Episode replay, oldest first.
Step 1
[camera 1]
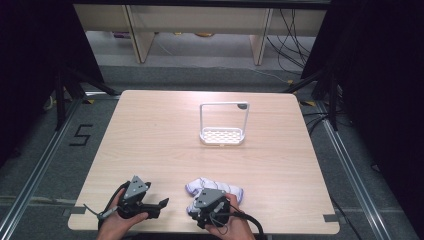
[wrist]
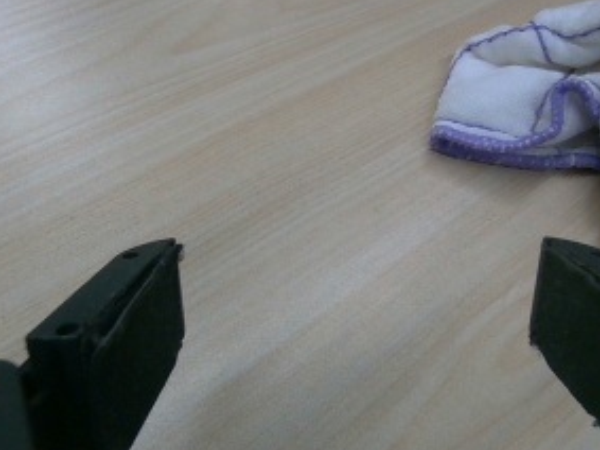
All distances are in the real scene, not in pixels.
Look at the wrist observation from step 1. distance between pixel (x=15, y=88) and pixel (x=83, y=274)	9 centimetres
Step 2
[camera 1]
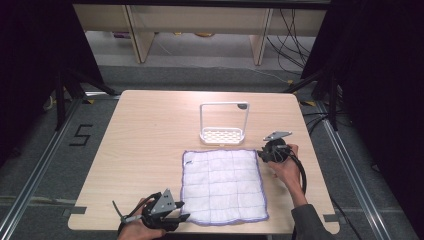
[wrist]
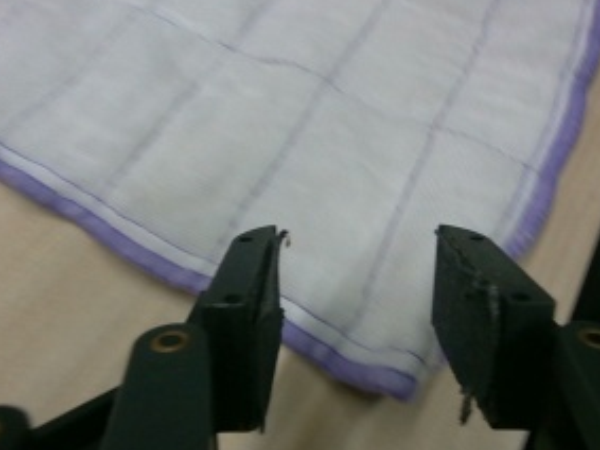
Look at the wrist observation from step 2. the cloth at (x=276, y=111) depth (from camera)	17 centimetres
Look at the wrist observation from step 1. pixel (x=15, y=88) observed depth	19 centimetres
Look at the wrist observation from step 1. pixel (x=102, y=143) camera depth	17 centimetres
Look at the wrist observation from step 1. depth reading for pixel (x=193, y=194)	16 centimetres
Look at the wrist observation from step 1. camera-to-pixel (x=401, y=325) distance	13 centimetres
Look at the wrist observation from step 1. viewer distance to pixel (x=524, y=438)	12 centimetres
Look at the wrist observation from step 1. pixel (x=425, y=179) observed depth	16 centimetres
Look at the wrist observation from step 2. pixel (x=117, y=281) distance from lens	13 centimetres
